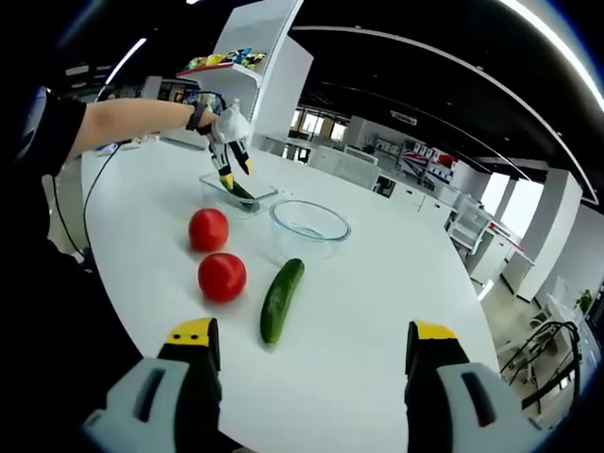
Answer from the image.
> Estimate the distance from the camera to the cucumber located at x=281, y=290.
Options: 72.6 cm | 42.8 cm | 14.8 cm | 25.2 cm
25.2 cm
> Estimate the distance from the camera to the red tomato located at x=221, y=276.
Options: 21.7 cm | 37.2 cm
21.7 cm
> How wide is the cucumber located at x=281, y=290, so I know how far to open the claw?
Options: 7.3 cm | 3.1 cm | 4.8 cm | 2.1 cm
3.1 cm
